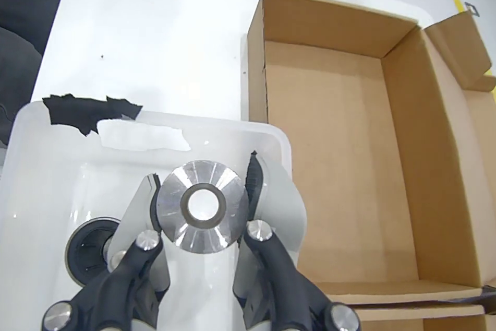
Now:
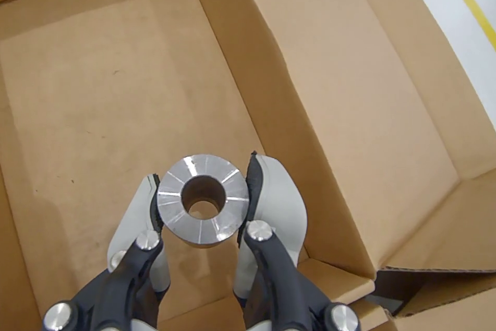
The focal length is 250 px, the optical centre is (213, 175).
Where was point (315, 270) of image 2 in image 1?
[432, 283]
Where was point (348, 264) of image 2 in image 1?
[461, 282]
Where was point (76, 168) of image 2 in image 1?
[297, 163]
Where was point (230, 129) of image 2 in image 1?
[390, 179]
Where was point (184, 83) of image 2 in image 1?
[370, 140]
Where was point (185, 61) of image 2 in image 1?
[372, 127]
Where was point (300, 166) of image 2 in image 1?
[443, 217]
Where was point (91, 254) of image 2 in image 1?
hidden
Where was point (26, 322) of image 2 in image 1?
hidden
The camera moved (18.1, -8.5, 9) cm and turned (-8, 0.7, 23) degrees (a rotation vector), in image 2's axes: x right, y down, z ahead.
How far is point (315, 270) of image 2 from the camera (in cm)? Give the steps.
Match in image 1: (432, 283)
Lens distortion: too large to triangulate
Depth: about 16.7 cm
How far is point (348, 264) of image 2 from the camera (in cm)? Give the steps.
Match in image 1: (461, 282)
Lens distortion: too large to triangulate
Depth: about 14.8 cm
